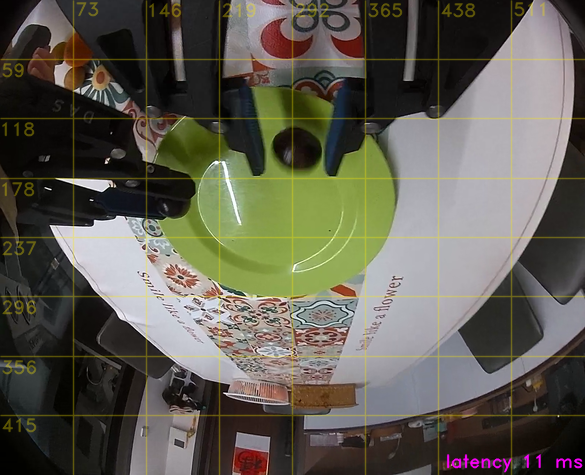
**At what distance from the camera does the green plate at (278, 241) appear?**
223 millimetres.

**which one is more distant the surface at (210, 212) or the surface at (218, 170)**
The surface at (210, 212).

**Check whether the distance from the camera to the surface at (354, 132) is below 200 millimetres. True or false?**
True.

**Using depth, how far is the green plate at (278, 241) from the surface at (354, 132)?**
152 millimetres.

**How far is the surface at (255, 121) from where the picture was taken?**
82 millimetres.

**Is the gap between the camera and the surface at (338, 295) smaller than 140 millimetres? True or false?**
False.

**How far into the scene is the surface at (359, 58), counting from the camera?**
119 millimetres.

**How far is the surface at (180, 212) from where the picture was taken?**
139 millimetres.

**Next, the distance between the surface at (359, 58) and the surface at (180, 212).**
164 millimetres.

